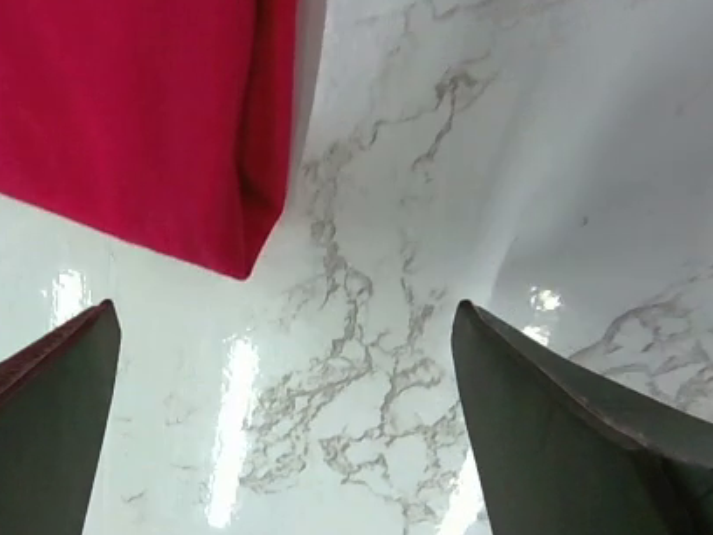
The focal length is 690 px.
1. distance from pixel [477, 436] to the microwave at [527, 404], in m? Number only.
Not in view
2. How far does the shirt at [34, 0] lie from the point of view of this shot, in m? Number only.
0.153
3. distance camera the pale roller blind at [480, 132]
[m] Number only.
No pale roller blind visible
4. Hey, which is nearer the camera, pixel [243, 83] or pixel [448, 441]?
pixel [243, 83]
